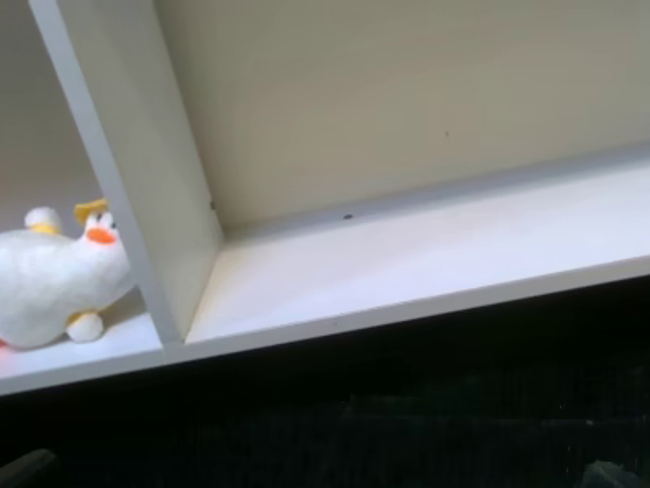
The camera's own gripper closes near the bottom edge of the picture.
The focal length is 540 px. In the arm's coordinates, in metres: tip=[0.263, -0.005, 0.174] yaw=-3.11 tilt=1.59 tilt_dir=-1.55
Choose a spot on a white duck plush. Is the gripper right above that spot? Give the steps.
White duck plush: at (46, 279)
Going straight down, the gripper lands: below the picture
Offset right in the picture ≈ -0.186 m
Offset up in the picture ≈ 0.225 m
Picture right, in the arm's axes = (cos(yaw), sin(yaw)) = (cos(-3.11), sin(-3.11)) = (-1.000, -0.032)
Picture up, in the arm's axes = (-sin(yaw), cos(yaw)) = (0.032, -1.000)
Move = offset right * picture right + offset up * picture up = -0.186 * (-1.000, -0.032) + 0.225 * (0.032, -1.000) = (0.193, -0.219) m
Goal = tip + move = (0.263, -0.005) + (0.193, -0.219) = (0.456, -0.224) m
Distance to move = sqrt(0.193^2 + (-0.219)^2) = 0.292 m
Lined up (within 0.02 m)? 0.292 >= 0.02, so no
